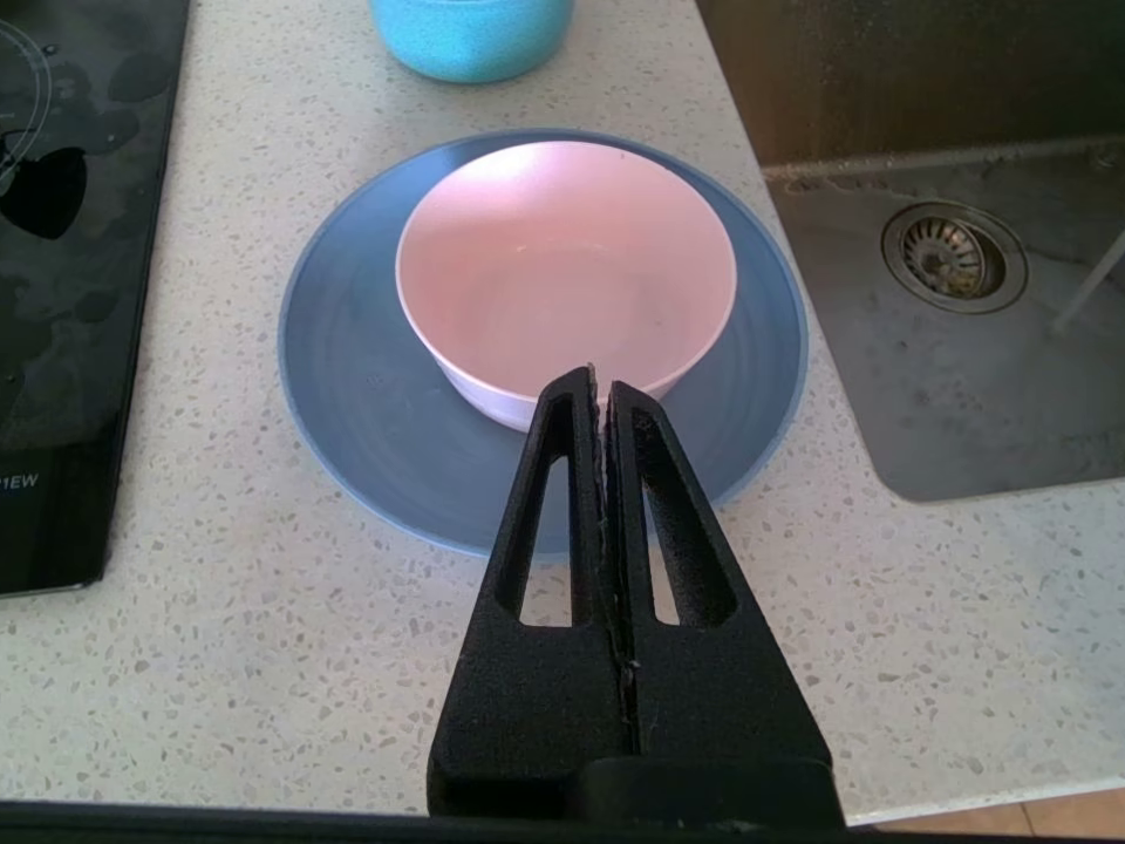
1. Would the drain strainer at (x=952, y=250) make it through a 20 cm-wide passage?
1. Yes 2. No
1
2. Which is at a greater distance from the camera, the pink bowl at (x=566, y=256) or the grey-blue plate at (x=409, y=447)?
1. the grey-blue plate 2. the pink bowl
2
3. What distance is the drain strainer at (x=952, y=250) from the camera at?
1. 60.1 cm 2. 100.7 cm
1
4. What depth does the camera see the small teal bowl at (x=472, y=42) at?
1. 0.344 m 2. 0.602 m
1
